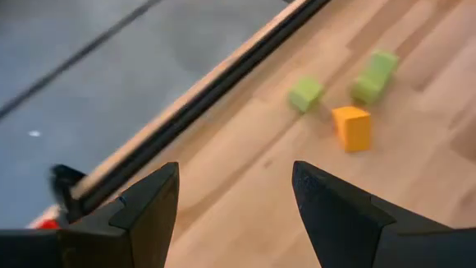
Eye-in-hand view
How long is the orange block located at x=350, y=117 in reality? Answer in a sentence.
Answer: My estimate is 2.1 inches.
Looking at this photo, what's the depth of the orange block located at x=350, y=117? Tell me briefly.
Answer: About 11.6 inches.
